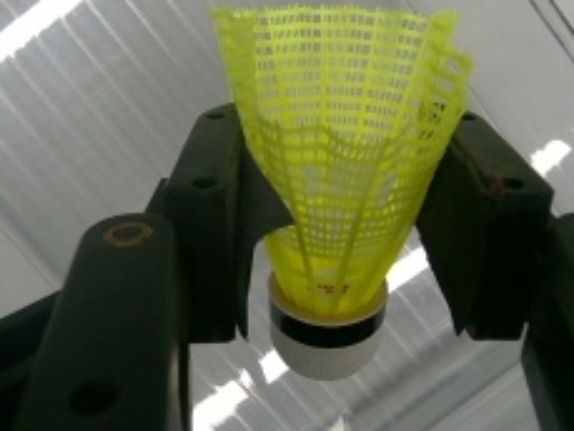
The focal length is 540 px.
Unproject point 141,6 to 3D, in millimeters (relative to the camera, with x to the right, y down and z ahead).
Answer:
(-46, -67, 170)

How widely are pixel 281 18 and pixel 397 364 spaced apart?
135 millimetres

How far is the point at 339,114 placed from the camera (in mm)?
107

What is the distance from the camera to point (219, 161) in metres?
0.089

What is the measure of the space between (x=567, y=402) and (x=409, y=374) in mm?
129

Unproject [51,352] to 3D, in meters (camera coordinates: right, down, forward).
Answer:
(-0.025, 0.014, 0.058)

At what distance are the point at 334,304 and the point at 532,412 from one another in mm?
134

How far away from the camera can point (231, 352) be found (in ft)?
0.632

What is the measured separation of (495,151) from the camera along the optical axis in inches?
3.61

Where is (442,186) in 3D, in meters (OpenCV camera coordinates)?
(0.029, -0.005, 0.098)

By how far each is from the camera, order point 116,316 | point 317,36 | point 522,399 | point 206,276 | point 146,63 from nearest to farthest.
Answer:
point 116,316 → point 206,276 → point 317,36 → point 146,63 → point 522,399

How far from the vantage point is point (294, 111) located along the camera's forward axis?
0.107 metres

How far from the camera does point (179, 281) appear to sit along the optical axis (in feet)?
0.239

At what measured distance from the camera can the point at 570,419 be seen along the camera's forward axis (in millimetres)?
69

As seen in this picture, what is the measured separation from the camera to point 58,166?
0.180 metres

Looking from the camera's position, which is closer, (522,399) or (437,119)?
(437,119)

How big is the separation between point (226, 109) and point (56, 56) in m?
0.091

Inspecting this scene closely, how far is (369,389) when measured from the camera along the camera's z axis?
196mm

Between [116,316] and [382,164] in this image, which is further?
[382,164]

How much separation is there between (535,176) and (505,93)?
104mm

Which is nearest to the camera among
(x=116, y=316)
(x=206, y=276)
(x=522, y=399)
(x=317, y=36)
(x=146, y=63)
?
(x=116, y=316)
